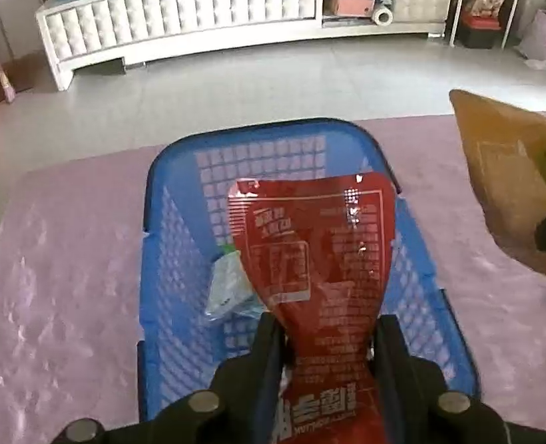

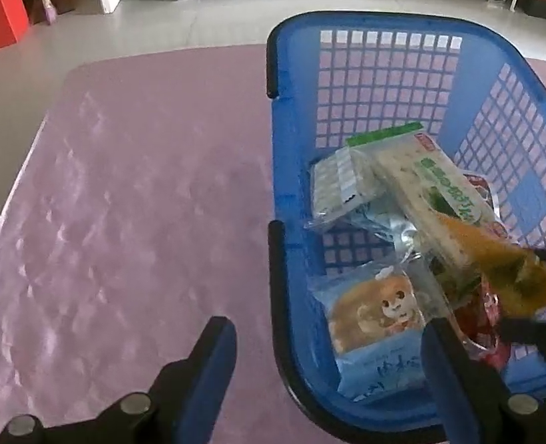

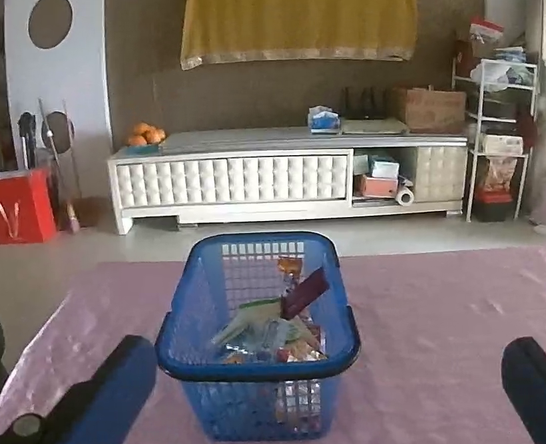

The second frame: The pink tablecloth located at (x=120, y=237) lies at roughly 308 mm from the camera.
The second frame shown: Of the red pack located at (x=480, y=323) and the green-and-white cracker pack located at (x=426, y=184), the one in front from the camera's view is the red pack.
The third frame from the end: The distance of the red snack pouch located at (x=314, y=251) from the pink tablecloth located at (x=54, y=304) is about 350 mm.
